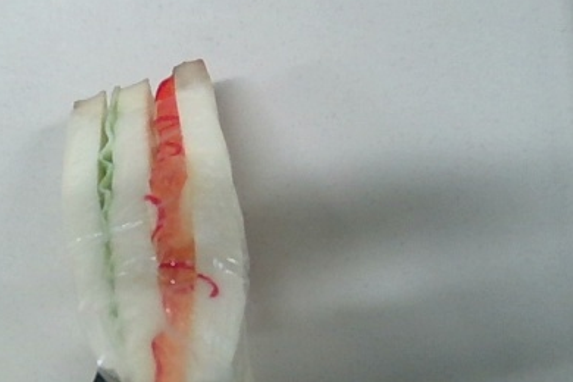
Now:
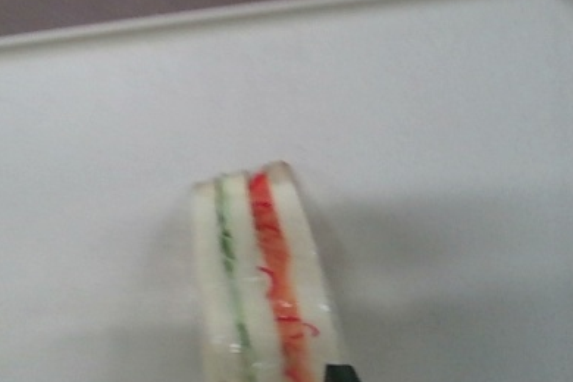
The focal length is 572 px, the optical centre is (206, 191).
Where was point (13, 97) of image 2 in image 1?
out of view
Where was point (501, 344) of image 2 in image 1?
[482, 266]
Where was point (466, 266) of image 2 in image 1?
[430, 173]
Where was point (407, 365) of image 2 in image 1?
[369, 302]
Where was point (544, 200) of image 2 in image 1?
[519, 81]
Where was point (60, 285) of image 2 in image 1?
out of view
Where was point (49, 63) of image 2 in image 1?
out of view
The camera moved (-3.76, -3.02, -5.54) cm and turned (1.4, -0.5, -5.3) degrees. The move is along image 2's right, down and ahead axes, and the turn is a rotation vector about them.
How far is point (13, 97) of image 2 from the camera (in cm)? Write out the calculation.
Match in image 1: out of view, so can't triangulate
Depth by eye ≈ 27.8 cm
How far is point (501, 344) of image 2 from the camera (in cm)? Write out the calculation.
Match in image 1: (482, 266)
Lens distortion: small
Corrected for the turn = (482, 266) rotated by (-1.4, 0.5, 5.3) degrees = (480, 306)
Parallax in y = 306 - 344 = -38 px
Pixels from centre = 306 - 191 = 115 px
Depth = (focal length × move down - pixels from centre × move ahead) / parallax = (572 × (-3.02) - 115 × (-5.54)) / (-38) = (-1727.44 - (-637.1)) / (-38) = -1090.34 / (-38) = 28.7 cm
